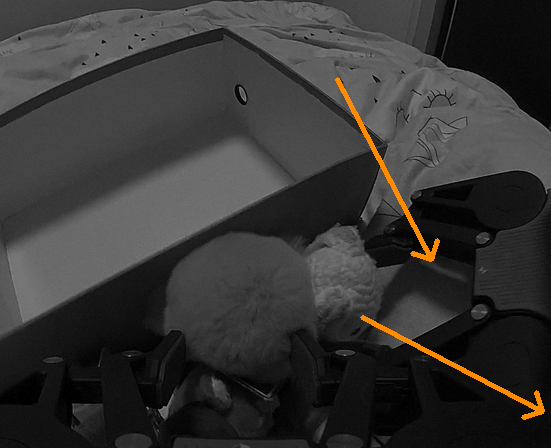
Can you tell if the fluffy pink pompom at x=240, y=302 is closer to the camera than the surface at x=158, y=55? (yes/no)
yes
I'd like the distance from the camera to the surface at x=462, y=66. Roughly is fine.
1.85 metres
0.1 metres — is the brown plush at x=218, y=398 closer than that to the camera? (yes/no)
no
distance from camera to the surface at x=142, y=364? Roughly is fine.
0.10 metres
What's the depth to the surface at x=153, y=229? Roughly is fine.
0.32 metres
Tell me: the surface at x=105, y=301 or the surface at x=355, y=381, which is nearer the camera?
the surface at x=355, y=381
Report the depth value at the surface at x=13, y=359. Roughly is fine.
0.15 metres
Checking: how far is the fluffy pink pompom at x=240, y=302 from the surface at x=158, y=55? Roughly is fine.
0.28 metres
